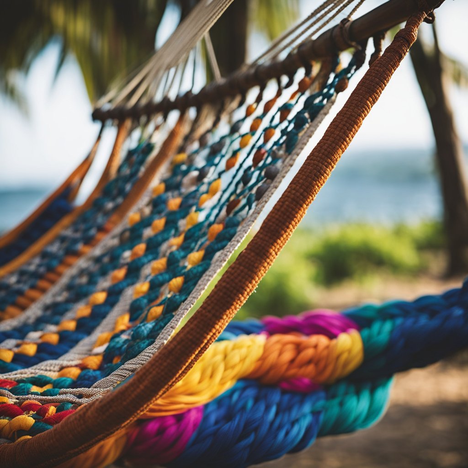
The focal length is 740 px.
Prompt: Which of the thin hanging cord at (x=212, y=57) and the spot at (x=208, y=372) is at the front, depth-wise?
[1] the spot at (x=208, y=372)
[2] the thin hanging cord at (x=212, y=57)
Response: 1

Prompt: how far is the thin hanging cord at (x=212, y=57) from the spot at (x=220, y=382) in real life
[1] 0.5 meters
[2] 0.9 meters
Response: 2

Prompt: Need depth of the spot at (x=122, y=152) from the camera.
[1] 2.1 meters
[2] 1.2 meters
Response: 1

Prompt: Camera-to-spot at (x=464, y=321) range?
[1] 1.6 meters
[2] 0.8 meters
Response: 1

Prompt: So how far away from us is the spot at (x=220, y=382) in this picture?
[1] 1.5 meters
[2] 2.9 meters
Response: 1

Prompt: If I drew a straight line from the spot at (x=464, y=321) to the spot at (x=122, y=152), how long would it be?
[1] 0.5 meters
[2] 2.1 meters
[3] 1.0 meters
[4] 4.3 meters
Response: 3

